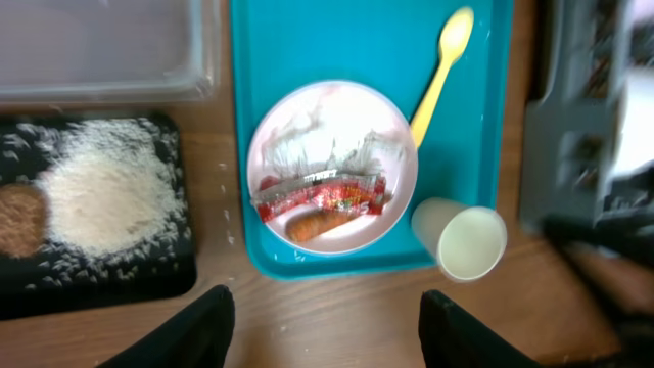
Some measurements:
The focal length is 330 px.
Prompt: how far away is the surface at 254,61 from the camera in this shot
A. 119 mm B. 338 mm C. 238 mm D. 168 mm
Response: B

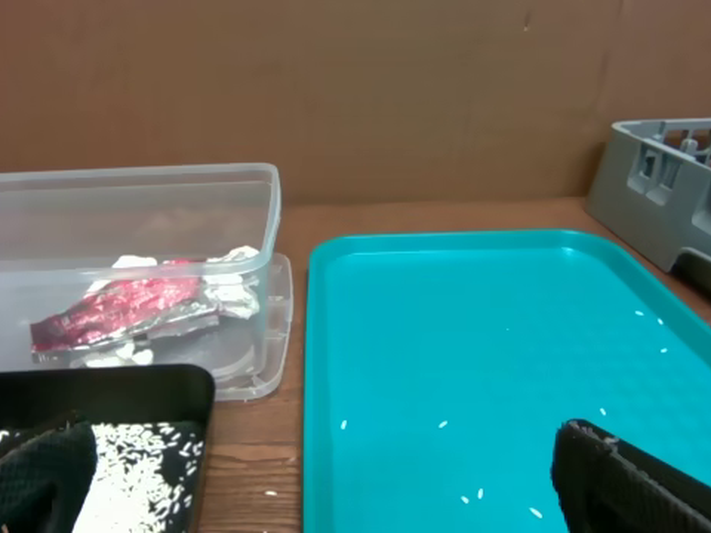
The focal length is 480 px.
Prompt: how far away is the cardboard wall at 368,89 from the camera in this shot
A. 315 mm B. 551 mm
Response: B

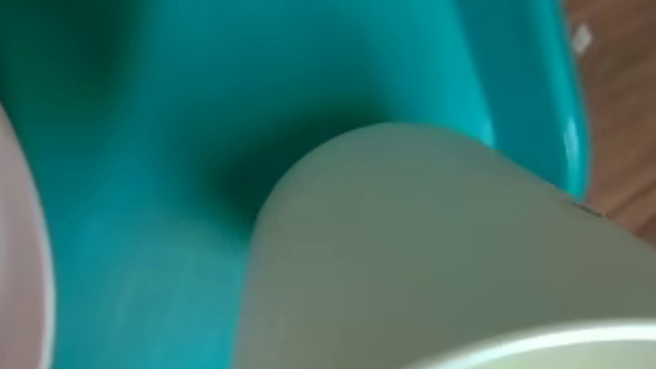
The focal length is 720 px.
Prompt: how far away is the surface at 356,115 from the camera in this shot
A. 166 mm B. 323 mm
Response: A

